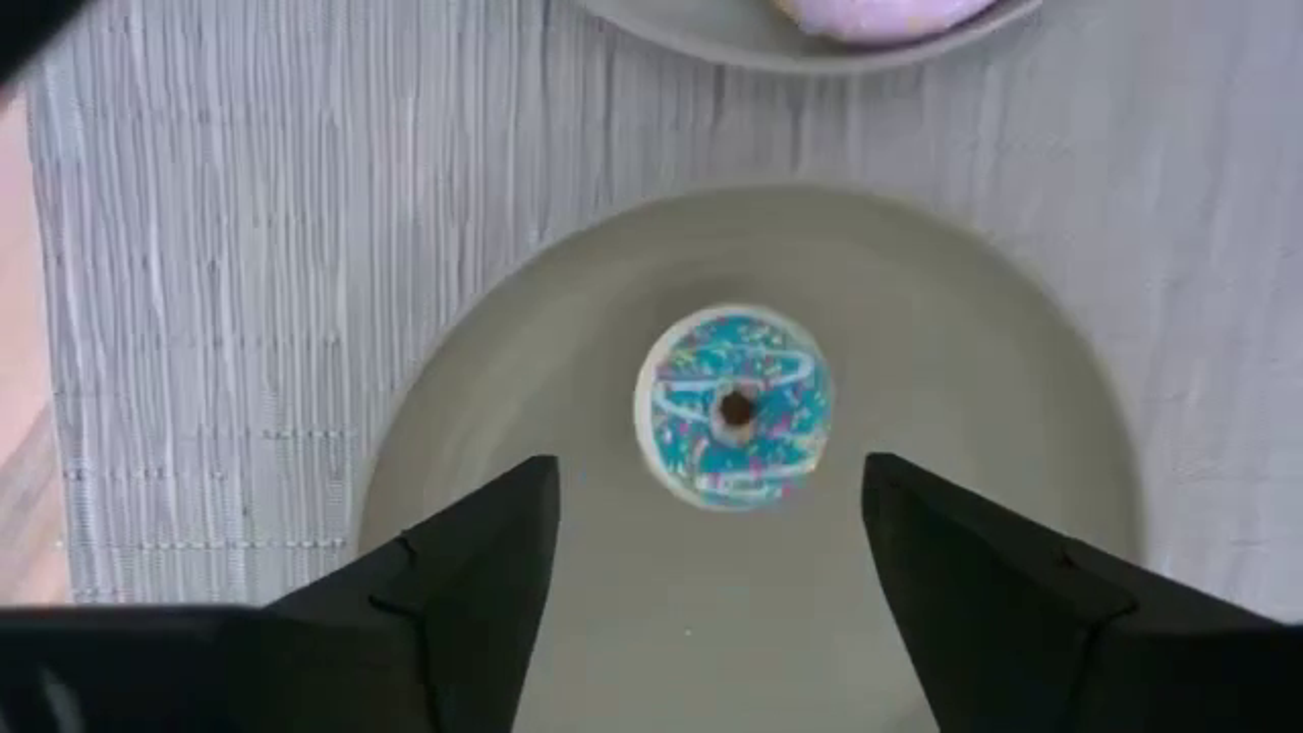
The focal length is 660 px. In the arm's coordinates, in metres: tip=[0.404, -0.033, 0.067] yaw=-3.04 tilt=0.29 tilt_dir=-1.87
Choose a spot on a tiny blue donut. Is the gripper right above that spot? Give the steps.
Tiny blue donut: pixel (735, 408)
Going straight down, the gripper lands at: (674, 432)
Offset right in the image ~ 0.015 m
Offset up in the image ~ 0.007 m
Image right, in the arm's axes = (cos(yaw), sin(yaw)) = (cos(-3.04), sin(-3.04)) = (-0.995, -0.101)
Image up, in the arm's axes = (-sin(yaw), cos(yaw)) = (0.101, -0.995)
Move = offset right * image right + offset up * image up = 0.015 * (-0.995, -0.101) + 0.007 * (0.101, -0.995) = (-0.014, -0.008) m
New position = tip + move = (0.404, -0.033) + (-0.014, -0.008) = (0.390, -0.041) m
Length of the move = sqrt((-0.014)**2 + (-0.008)**2) = 0.016 m
Lined up (within 0.02 m)? 0.016 < 0.02, so yes
